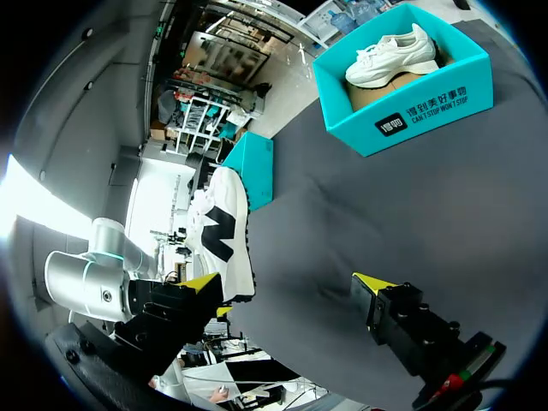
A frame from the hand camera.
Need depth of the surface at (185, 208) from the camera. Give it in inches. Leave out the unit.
160.1

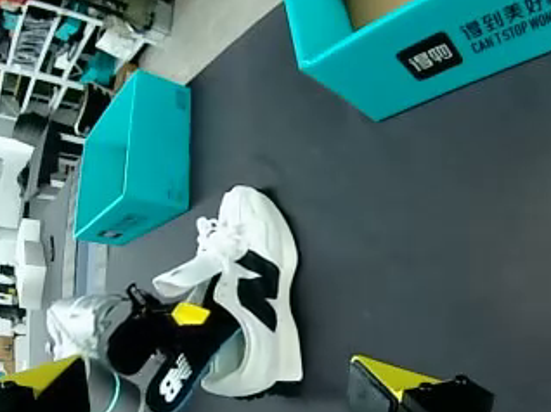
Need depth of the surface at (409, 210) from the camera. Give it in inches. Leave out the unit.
14.8

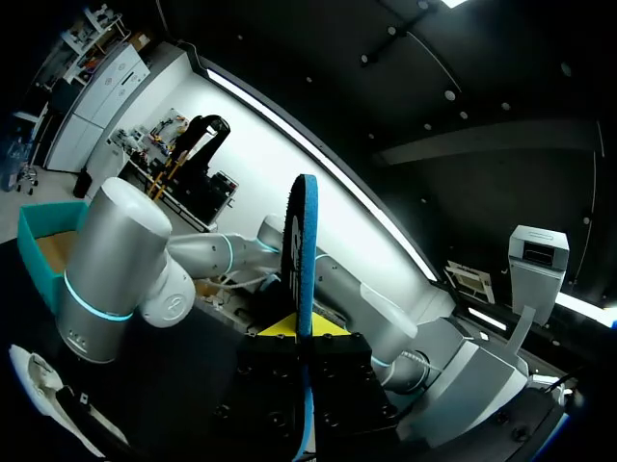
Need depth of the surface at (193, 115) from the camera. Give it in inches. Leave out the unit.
98.1

